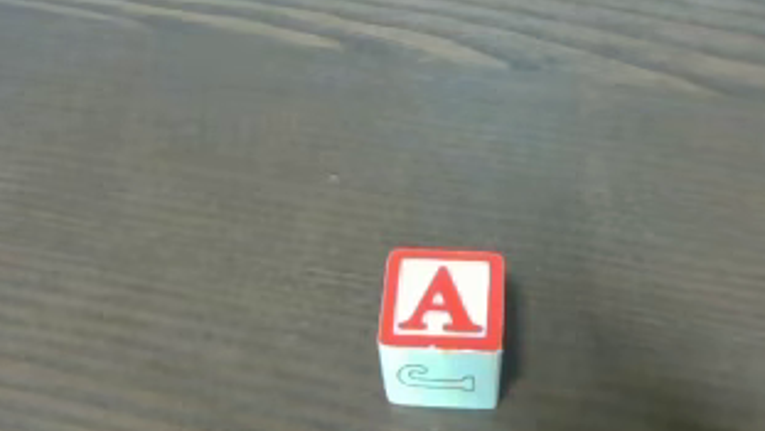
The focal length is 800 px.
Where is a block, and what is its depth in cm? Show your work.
Location: (439, 331)
Opposite edges: (441, 249), (441, 405)
Apparent size = 405 - 249 = 156 px
True size: about 4.1 cm
Depth = focal length * true size / apparent size = 800 * 4.1 / 156 = 21.0 cm
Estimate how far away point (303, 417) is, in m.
0.213
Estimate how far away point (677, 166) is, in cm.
26.8
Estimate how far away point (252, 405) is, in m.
0.214
